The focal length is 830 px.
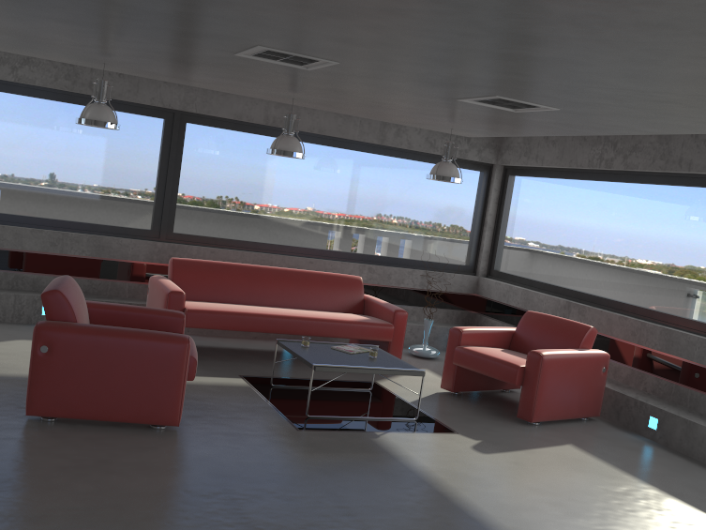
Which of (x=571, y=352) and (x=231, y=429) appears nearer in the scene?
(x=231, y=429)

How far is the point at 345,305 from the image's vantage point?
939 centimetres

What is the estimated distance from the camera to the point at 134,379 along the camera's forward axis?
5618 millimetres

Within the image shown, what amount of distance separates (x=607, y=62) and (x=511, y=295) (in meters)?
6.33

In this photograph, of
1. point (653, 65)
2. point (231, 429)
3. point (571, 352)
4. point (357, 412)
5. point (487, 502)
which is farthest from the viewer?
point (571, 352)

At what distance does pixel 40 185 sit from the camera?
8917 mm

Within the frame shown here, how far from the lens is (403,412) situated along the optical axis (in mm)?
7229

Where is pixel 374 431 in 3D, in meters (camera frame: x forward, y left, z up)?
(6.48, -0.17, -1.31)

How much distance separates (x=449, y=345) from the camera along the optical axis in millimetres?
8157

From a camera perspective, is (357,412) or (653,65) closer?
(653,65)

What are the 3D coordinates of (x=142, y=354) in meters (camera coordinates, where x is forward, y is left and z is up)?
(5.61, 1.43, -0.61)

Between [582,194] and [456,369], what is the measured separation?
2.90 metres

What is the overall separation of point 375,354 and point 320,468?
77.1 inches

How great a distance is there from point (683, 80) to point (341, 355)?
12.3 ft

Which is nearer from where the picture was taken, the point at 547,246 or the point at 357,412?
the point at 357,412

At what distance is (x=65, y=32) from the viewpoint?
5.84 meters

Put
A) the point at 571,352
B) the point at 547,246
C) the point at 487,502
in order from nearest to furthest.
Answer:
the point at 487,502, the point at 571,352, the point at 547,246

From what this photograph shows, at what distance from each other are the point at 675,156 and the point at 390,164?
3.57 m

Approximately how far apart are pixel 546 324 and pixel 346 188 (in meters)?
3.25

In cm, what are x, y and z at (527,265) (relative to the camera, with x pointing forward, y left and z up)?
(1047, -219, 0)

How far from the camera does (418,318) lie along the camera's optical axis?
1082 centimetres

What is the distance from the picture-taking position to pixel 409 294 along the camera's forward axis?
10719 mm

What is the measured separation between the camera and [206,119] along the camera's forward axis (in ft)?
31.1
